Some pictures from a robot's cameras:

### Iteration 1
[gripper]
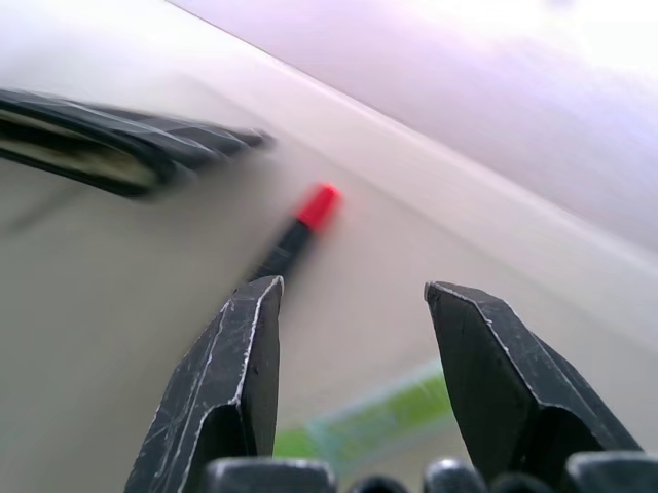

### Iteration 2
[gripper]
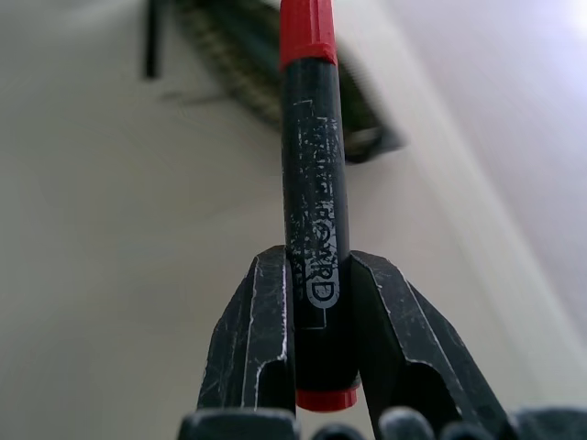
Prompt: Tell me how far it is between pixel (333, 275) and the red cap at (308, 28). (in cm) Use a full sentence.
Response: A straight line from pixel (333, 275) to the red cap at (308, 28) would be 7.1 centimetres long.

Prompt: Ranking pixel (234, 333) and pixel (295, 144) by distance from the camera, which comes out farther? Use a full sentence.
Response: Between pixel (234, 333) and pixel (295, 144), the greater distance from the camera belongs to pixel (295, 144).

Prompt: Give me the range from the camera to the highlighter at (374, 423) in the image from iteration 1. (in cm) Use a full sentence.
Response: Along the camera's viewing axis, the highlighter at (374, 423) in the image from iteration 1 is 16.9 centimetres out.

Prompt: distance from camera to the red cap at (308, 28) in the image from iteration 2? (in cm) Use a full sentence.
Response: The red cap at (308, 28) in the image from iteration 2 lies at roughly 10.4 centimetres from the camera.

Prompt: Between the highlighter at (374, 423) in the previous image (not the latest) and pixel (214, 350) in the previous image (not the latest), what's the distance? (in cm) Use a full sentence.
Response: The vector from the highlighter at (374, 423) in the previous image (not the latest) to pixel (214, 350) in the previous image (not the latest) has a length of 12.5 centimetres.

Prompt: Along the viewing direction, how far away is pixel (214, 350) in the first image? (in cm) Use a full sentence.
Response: Measured from the camera, pixel (214, 350) in the first image is 6.6 centimetres away.

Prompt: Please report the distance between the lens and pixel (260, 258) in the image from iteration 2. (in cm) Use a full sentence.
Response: Pixel (260, 258) in the image from iteration 2 is at a depth of 8.7 centimetres.

